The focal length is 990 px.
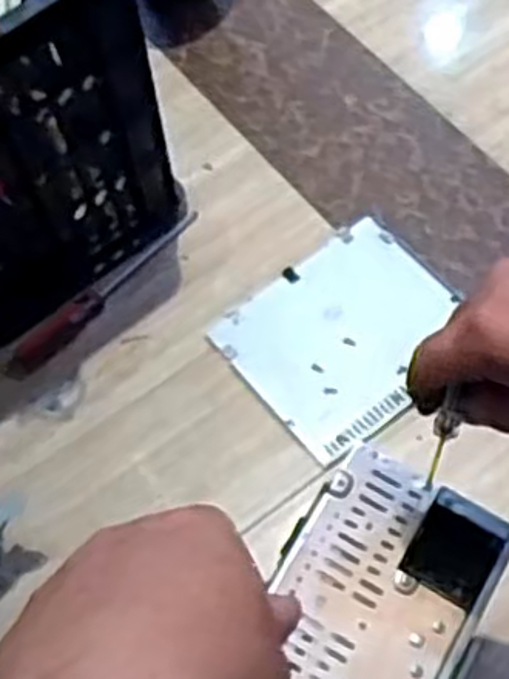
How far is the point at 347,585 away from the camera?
516mm

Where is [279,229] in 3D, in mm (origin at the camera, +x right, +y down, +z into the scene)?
(22, -95, 866)

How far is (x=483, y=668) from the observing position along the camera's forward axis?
0.671m

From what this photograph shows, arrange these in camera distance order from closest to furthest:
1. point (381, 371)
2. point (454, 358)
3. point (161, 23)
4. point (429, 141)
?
point (454, 358), point (381, 371), point (429, 141), point (161, 23)

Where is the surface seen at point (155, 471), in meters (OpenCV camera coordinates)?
(-0.077, 0.103, 0.770)

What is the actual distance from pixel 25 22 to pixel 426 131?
0.411m

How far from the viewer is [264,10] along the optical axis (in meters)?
0.995

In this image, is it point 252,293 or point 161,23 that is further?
point 161,23

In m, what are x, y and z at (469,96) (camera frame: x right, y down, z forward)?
(0.195, -0.220, 0.915)

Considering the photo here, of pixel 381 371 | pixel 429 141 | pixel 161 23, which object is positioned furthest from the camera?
pixel 161 23

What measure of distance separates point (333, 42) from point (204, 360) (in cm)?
35.4

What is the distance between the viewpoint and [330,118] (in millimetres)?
917

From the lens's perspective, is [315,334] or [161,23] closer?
[315,334]

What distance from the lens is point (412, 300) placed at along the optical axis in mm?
821

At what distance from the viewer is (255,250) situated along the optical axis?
859 millimetres

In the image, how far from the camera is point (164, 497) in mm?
759

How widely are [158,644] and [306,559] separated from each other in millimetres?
297

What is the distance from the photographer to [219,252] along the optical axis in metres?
0.863

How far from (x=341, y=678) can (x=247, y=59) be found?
2.092 feet

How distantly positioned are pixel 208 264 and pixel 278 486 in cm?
21.4

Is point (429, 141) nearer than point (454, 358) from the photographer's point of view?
No

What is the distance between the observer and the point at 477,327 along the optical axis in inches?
15.50

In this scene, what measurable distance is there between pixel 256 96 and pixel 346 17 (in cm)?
12.5
